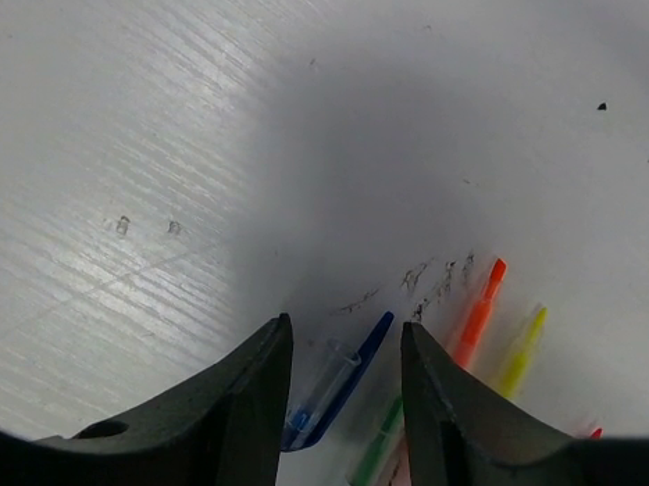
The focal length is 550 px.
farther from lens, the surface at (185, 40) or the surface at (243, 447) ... the surface at (185, 40)
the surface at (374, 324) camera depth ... 152mm
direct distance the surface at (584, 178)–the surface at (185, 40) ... 109mm
